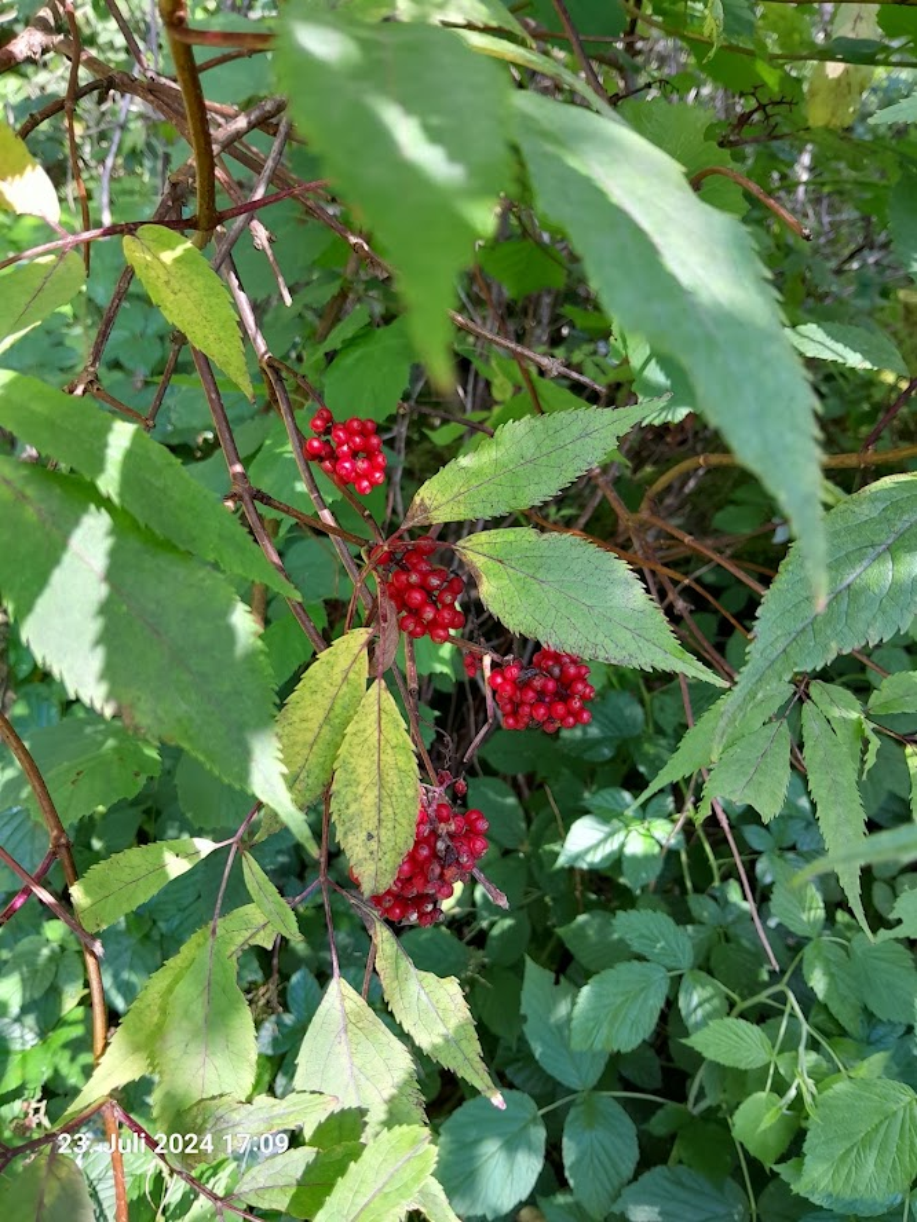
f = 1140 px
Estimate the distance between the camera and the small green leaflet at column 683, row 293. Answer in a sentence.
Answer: The camera sees the small green leaflet at column 683, row 293 at a depth of 18.4 centimeters.
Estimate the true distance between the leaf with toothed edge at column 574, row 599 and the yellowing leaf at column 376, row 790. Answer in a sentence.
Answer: As the crow flies, the leaf with toothed edge at column 574, row 599 to the yellowing leaf at column 376, row 790 is 7.4 centimeters.
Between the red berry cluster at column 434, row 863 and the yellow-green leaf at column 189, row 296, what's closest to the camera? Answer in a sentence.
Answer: In the comparison between the red berry cluster at column 434, row 863 and the yellow-green leaf at column 189, row 296, the closer to the camera is the yellow-green leaf.
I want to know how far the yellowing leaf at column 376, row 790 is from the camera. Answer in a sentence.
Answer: The picture puts the yellowing leaf at column 376, row 790 at a depth of 30.5 centimeters.
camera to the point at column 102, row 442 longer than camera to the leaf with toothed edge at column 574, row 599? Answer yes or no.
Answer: No.
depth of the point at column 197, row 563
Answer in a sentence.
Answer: The camera is separated from the point at column 197, row 563 by 24.7 centimeters.
